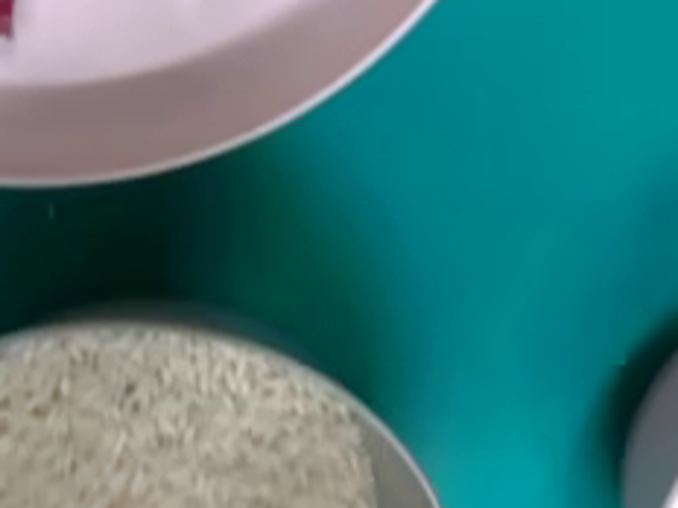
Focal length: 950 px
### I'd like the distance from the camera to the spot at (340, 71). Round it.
Seen from the camera, the spot at (340, 71) lies at a depth of 18 centimeters.

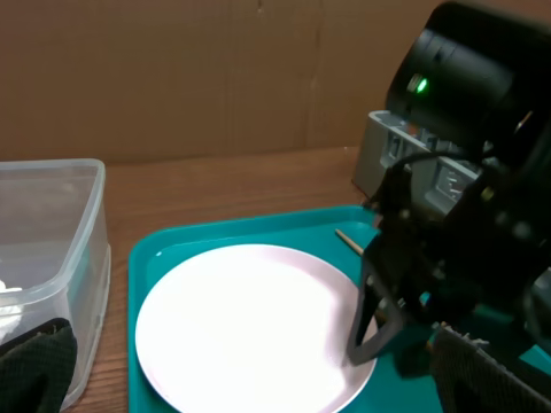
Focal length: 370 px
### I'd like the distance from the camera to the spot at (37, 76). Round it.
Seen from the camera, the spot at (37, 76) lies at a depth of 49 centimeters.

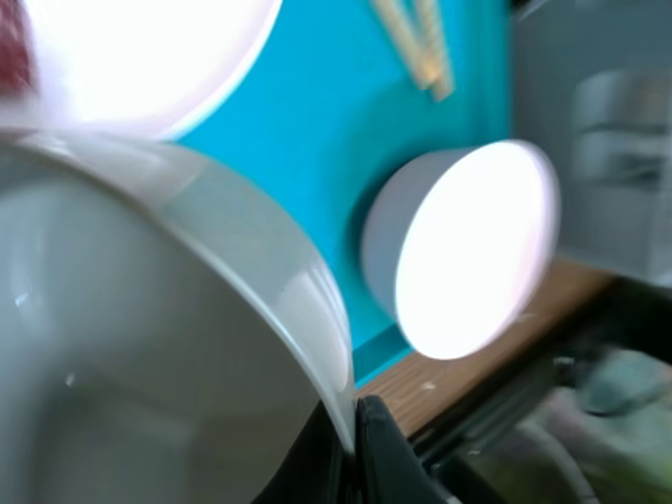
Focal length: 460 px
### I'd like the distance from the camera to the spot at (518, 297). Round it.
Seen from the camera, the spot at (518, 297) lies at a depth of 28 centimeters.

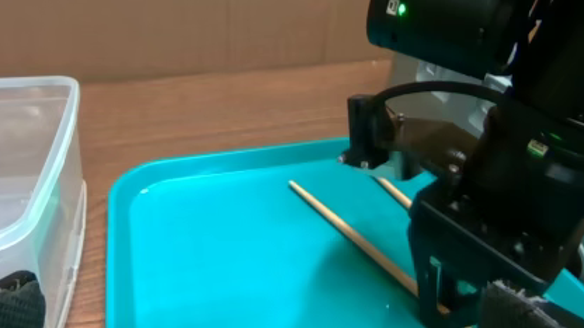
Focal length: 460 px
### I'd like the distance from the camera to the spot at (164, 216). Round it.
Seen from the camera, the spot at (164, 216) lies at a depth of 37 centimeters.

